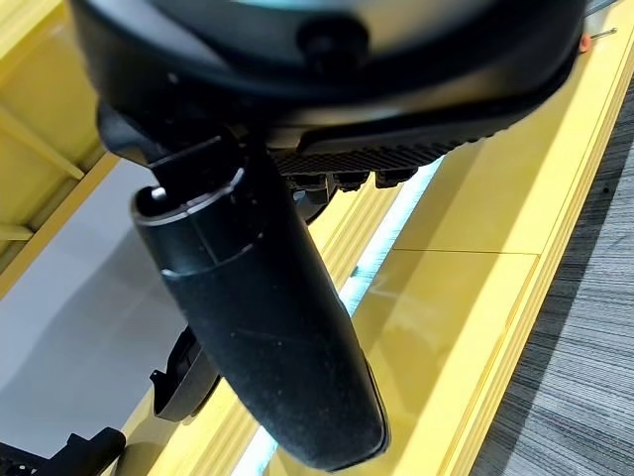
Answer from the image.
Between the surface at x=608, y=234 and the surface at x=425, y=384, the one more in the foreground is the surface at x=425, y=384.
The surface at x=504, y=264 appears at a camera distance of 54 centimeters.
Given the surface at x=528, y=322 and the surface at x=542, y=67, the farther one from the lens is the surface at x=528, y=322.
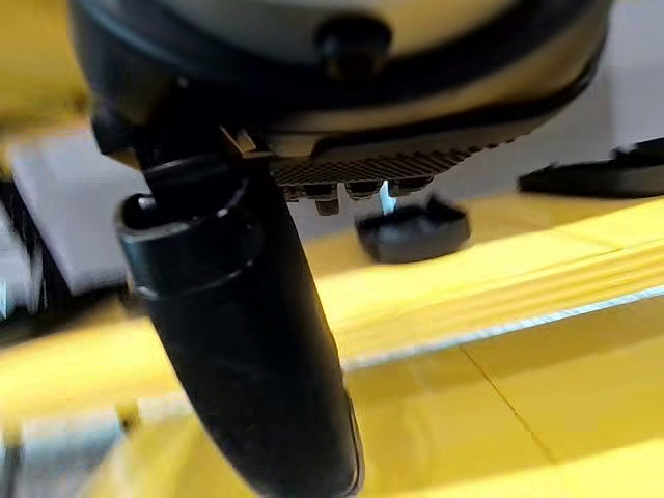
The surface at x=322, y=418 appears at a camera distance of 7 centimeters.
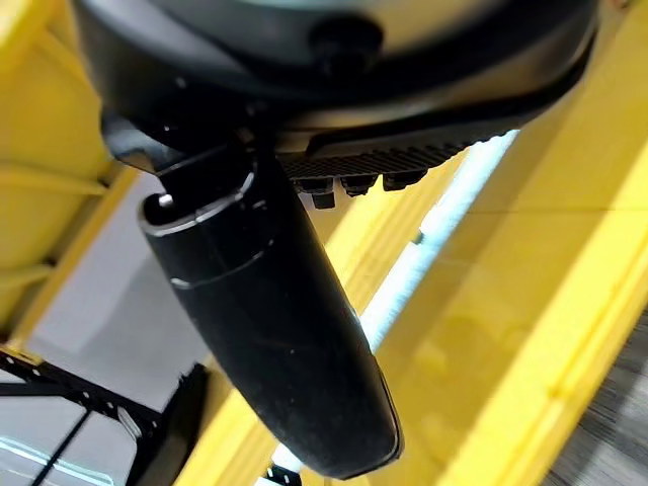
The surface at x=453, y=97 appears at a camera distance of 5 centimeters.
